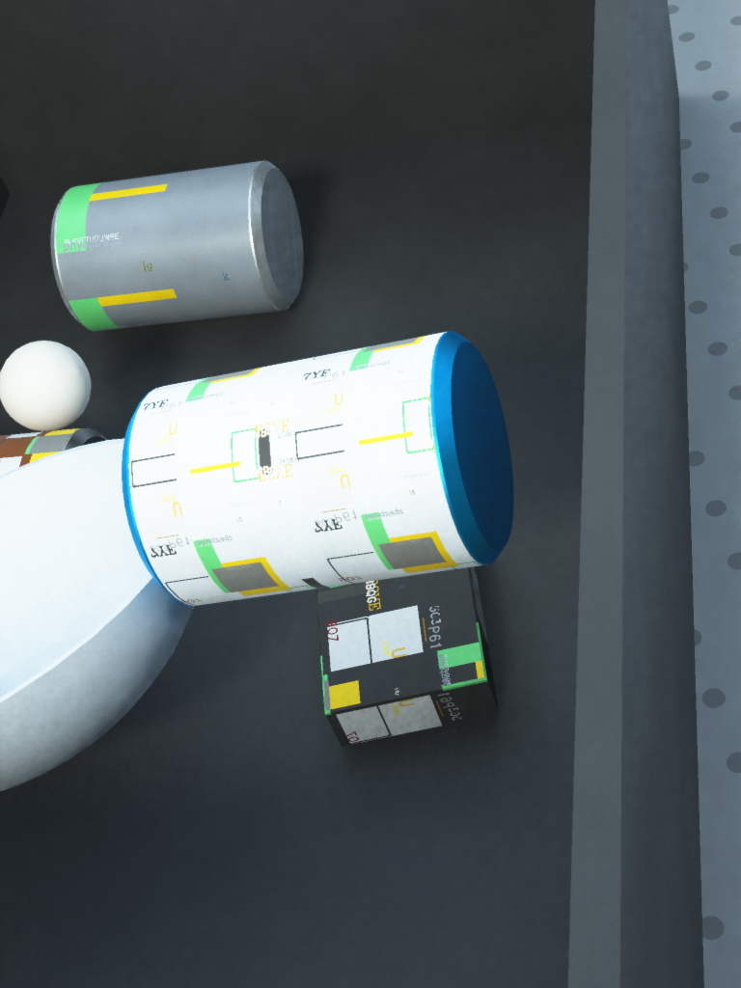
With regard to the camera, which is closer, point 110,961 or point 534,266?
point 110,961

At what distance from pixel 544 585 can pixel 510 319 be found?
0.16 metres

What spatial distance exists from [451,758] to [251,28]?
41.6cm

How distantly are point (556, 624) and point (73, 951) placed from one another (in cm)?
22.7

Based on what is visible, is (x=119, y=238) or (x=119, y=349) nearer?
(x=119, y=238)

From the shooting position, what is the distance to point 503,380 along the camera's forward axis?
728 mm

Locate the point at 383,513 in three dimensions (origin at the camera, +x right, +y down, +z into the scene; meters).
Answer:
(0.004, 0.006, 0.465)

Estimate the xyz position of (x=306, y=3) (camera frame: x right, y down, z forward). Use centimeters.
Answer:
(-3.3, -25.2, 80.2)

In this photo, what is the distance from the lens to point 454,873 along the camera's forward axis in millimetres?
574

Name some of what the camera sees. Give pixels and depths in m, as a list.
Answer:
- box (404, 654): 0.610 m

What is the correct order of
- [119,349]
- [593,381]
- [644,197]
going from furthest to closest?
1. [119,349]
2. [644,197]
3. [593,381]

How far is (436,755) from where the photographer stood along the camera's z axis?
0.61 meters

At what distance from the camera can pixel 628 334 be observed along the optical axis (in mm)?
437

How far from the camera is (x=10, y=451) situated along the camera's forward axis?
2.200 ft

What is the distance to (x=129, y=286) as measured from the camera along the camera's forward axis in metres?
0.77

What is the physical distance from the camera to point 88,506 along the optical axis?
0.64 meters

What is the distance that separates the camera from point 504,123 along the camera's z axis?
0.85 metres

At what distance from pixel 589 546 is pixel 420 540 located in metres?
0.10
